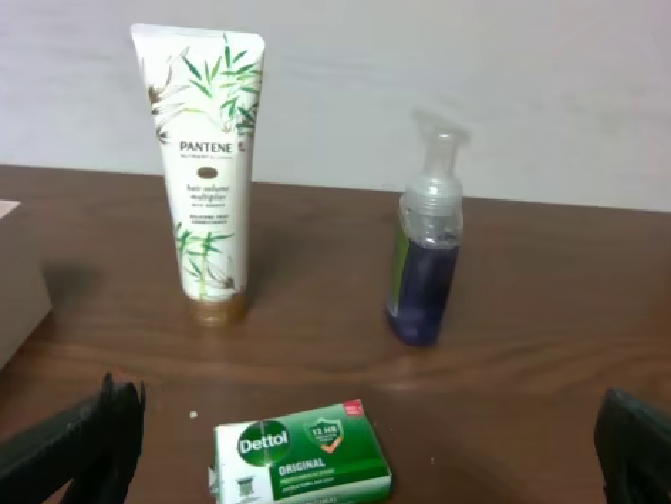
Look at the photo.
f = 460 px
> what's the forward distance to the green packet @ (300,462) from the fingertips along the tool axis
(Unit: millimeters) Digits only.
96
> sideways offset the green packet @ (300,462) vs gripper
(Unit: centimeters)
left by 3.4
